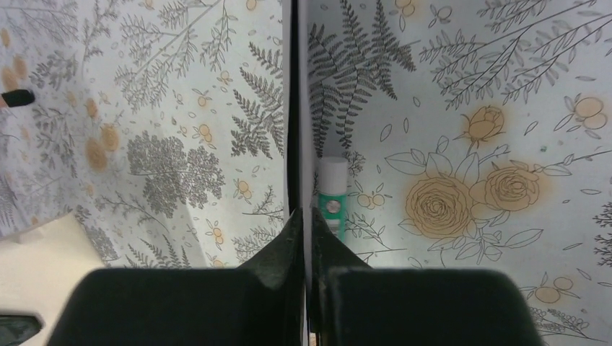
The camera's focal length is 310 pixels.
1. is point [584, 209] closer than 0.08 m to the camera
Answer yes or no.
No.
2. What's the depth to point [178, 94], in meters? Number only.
0.273
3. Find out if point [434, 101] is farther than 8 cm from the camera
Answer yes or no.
Yes.
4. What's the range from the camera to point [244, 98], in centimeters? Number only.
24.2
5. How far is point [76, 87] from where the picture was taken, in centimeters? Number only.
34.0
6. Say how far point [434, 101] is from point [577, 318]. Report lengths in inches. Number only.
5.9
